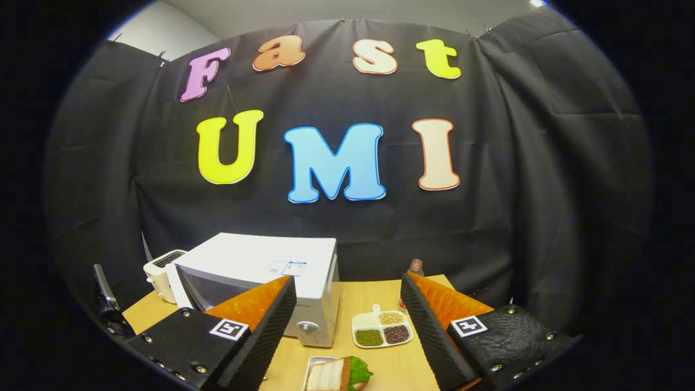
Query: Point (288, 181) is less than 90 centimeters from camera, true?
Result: yes
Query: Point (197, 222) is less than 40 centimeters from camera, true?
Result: no
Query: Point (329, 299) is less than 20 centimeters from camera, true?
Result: no
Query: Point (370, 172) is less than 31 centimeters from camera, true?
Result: no
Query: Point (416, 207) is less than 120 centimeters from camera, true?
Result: yes
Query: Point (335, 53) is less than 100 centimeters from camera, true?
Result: yes
